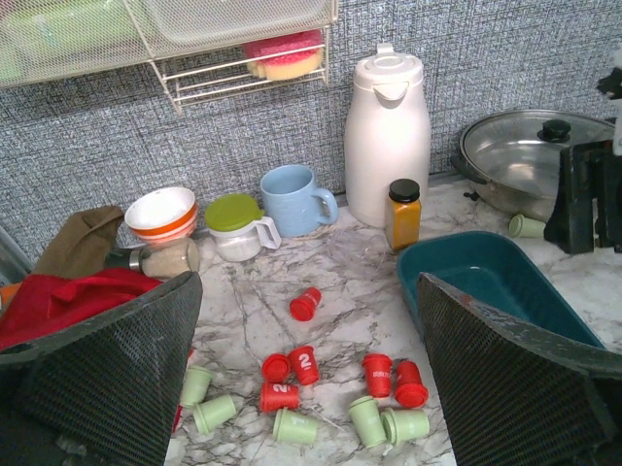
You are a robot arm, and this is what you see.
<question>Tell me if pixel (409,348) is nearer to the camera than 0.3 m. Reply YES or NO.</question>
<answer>NO</answer>
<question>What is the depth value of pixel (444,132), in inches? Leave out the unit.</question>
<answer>28.4</answer>
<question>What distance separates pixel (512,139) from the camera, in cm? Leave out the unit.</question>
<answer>70.6</answer>
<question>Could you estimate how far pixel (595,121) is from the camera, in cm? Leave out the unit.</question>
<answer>65.4</answer>
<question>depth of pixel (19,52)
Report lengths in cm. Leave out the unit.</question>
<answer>36.3</answer>
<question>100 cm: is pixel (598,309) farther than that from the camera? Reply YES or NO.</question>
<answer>NO</answer>
